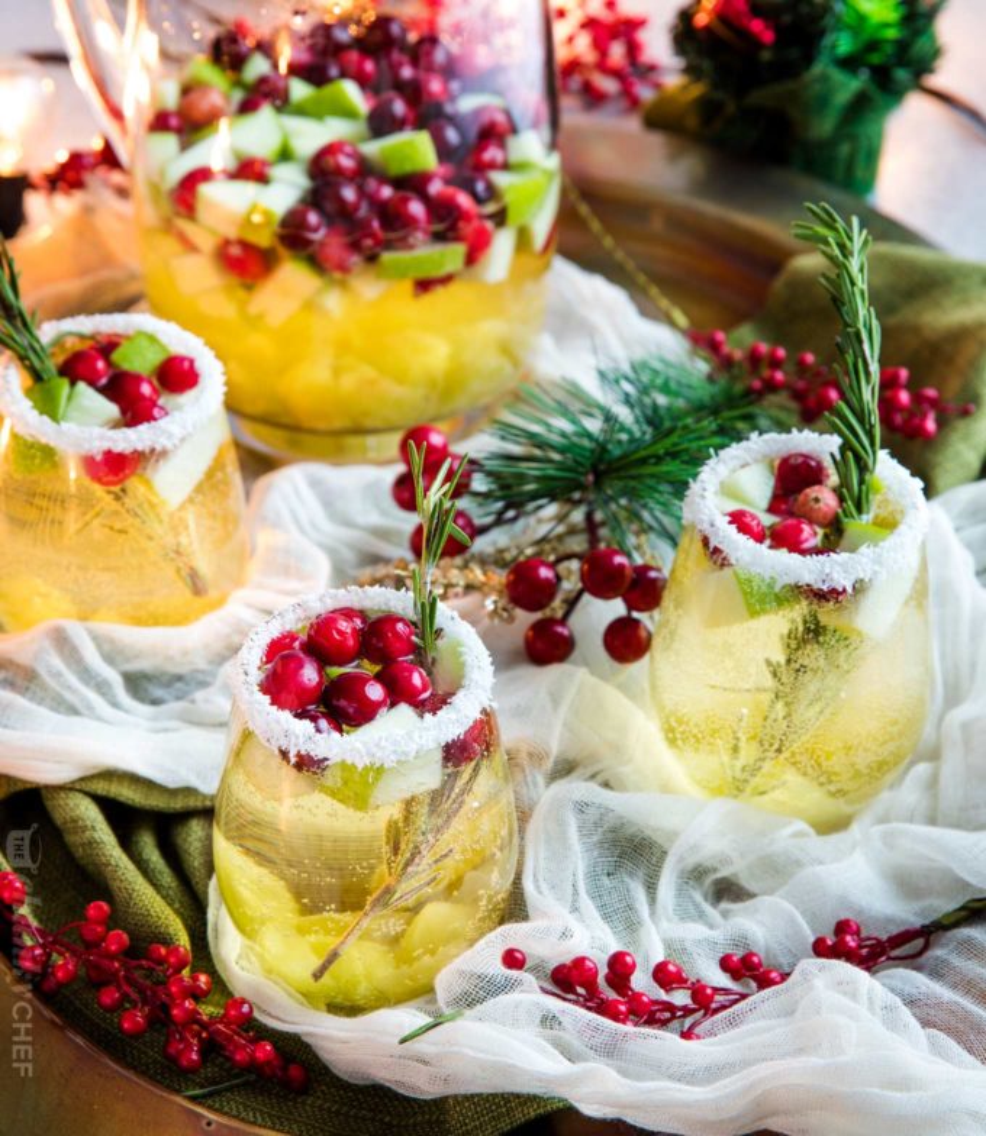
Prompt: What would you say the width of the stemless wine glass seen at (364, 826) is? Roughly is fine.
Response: 9 cm.

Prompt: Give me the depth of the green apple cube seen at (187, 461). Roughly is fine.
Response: 81 cm.

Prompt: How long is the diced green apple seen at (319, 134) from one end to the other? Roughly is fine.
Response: 3 cm.

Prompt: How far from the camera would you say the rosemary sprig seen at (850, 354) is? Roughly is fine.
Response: 75 cm.

